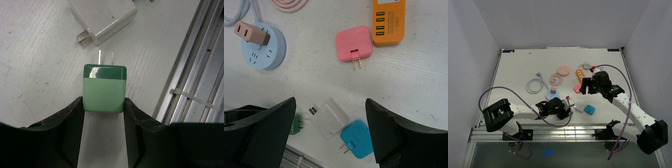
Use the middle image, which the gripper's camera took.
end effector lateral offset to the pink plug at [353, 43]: right 3.7 cm
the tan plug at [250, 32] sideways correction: left 14.9 cm
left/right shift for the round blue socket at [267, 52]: left 14.1 cm
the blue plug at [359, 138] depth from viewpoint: 26.5 cm
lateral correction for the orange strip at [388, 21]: right
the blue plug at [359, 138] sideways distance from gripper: right 5.0 cm
